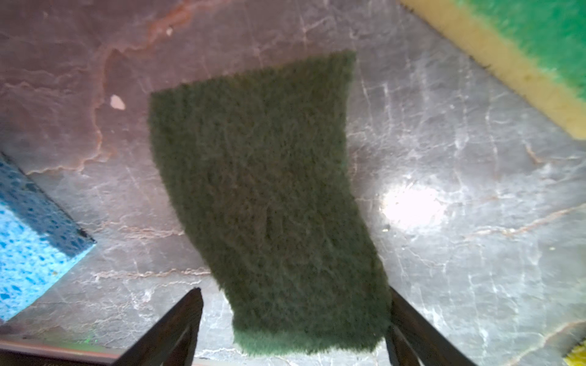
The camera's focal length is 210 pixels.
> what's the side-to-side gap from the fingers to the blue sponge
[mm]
left: 118
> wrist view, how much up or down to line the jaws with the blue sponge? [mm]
up: 18
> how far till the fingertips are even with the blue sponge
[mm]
14
